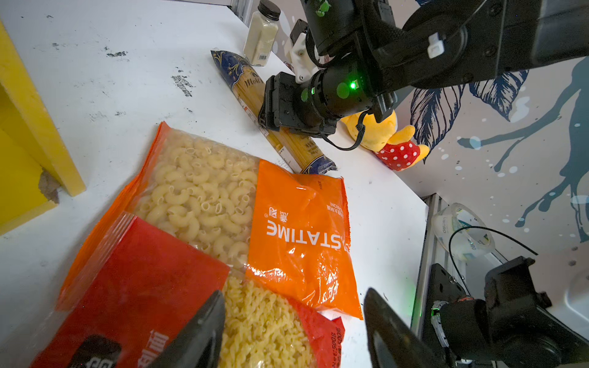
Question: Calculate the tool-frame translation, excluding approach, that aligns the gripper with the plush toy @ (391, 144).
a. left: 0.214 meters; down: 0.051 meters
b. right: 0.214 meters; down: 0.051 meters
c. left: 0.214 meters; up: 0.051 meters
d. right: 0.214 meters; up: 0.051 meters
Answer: b

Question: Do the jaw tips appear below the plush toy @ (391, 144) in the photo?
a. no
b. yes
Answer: b

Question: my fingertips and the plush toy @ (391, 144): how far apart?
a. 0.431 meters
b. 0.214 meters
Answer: a

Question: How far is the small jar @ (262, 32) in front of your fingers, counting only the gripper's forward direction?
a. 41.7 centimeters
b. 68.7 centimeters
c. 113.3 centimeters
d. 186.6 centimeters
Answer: a

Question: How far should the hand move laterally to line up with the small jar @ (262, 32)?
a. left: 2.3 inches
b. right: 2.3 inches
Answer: a

